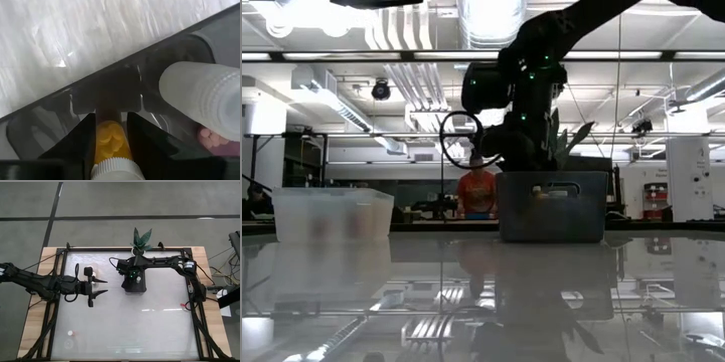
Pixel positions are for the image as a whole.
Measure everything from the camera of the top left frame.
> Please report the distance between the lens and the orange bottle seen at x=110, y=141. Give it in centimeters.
Close to 8.7 centimeters.
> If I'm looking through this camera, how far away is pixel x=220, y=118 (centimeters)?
Its depth is about 7.3 centimeters.
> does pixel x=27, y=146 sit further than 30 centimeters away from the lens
no
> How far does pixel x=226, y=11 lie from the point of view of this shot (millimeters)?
That's 130 millimeters.
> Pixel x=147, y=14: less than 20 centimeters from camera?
yes
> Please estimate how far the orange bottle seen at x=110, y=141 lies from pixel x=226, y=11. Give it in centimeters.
About 11.8 centimeters, straight-line.
